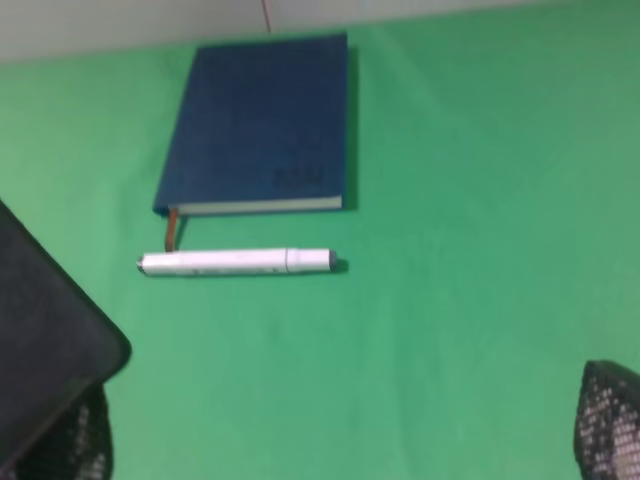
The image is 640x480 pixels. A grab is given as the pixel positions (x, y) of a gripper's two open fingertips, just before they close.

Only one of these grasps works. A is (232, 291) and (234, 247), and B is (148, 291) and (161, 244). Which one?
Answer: A

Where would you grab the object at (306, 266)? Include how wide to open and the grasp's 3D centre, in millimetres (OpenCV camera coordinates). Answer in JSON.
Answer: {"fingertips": [[237, 235], [239, 305]], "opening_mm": 66, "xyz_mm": [-61, 19, 458]}

